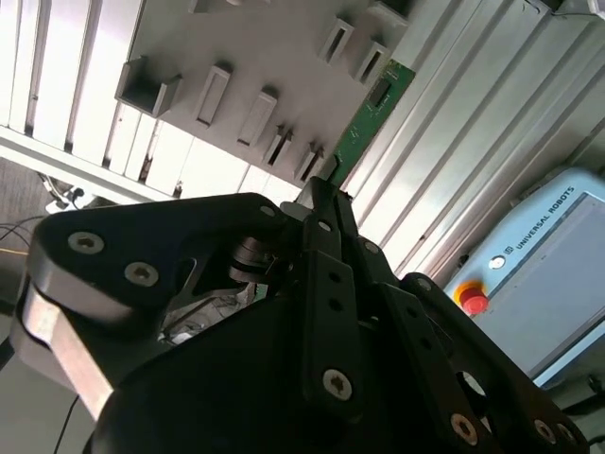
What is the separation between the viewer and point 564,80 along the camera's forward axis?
1.148ft

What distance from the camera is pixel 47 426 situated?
1487 millimetres

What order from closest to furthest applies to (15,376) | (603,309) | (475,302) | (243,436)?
(243,436)
(475,302)
(603,309)
(15,376)

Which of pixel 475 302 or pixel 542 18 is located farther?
pixel 475 302

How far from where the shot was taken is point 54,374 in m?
0.083

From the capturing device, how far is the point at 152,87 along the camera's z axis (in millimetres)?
348

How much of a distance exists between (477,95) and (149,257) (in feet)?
1.208

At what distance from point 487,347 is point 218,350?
76mm

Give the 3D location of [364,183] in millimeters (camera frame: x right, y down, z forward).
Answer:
(69, -43, 407)

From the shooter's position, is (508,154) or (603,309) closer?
(508,154)

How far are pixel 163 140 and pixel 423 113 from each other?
0.265m

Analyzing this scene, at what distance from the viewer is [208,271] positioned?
0.354 ft

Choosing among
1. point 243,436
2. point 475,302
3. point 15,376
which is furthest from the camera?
point 15,376

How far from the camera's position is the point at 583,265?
42.2 cm

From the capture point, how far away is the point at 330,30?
326 millimetres

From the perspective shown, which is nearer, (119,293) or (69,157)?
(119,293)

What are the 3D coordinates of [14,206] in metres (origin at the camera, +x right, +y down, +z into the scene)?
(-1.033, -0.063, 1.334)

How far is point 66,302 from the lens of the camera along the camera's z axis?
0.070 m

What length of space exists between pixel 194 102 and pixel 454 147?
0.867ft

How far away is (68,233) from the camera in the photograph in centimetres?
7.5

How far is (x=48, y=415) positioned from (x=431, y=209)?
175.2 cm

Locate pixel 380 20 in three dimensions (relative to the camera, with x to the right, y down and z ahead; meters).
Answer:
(0.069, -0.177, 0.322)

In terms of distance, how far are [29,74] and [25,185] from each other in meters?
1.178
